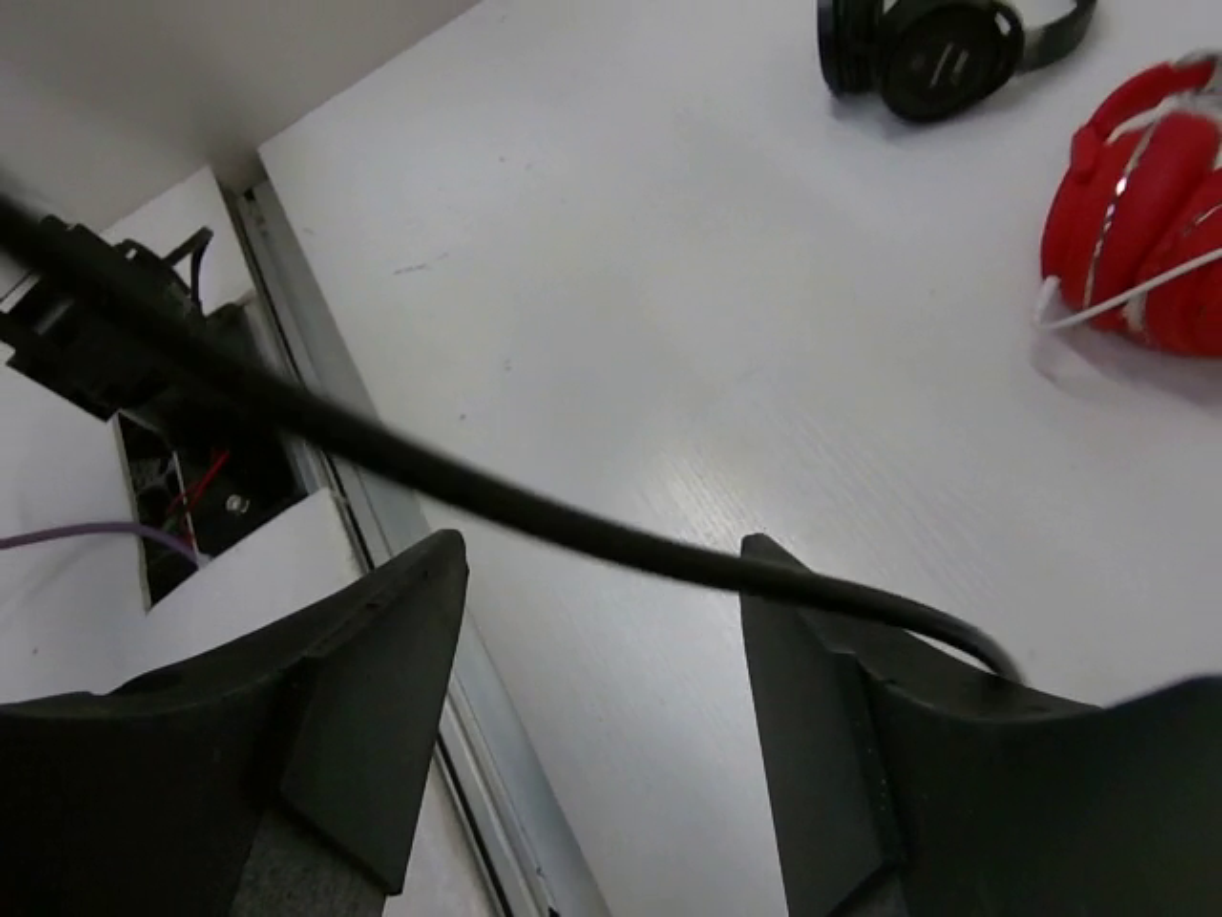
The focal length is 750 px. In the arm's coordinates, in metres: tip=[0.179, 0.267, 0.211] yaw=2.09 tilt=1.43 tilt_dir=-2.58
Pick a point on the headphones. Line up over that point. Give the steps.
Headphones: pixel (936, 56)
Where the gripper would land: (753, 737)
Error right in the picture ~ 0.136 m
Error up in the picture ~ 0.337 m
Picture right, in the arm's axes = (cos(yaw), sin(yaw)) = (cos(2.09), sin(2.09)) = (-0.496, 0.868)
Picture up, in the arm's axes = (-sin(yaw), cos(yaw)) = (-0.868, -0.496)
Move = error right * picture right + error up * picture up = 0.136 * (-0.496, 0.868) + 0.337 * (-0.868, -0.496) = (-0.360, -0.049) m
Target = tip + move = (0.179, 0.267) + (-0.360, -0.049) = (-0.181, 0.218) m
Length of the move = sqrt((-0.360)**2 + (-0.049)**2) = 0.363 m
Already lined up (within 0.02 m)? 0.363 >= 0.02, so no
